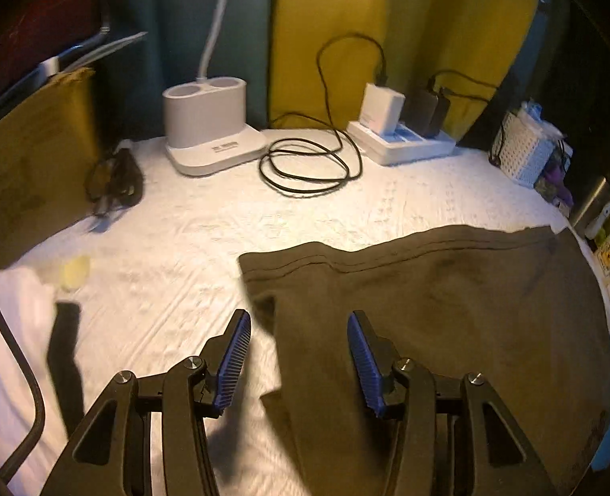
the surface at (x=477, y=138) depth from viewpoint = 35.6 cm
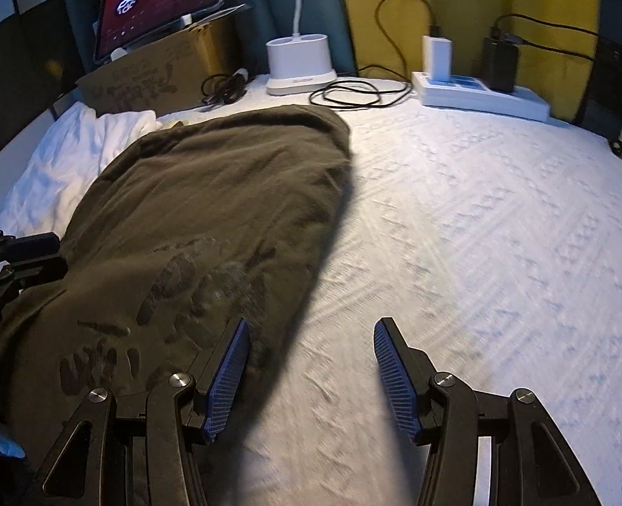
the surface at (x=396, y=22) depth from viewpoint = 27.3 cm
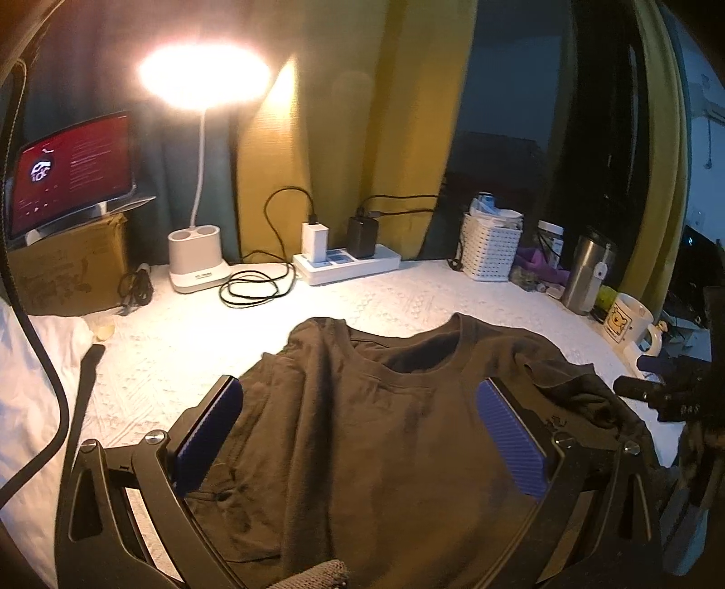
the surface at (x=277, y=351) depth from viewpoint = 29.6 cm
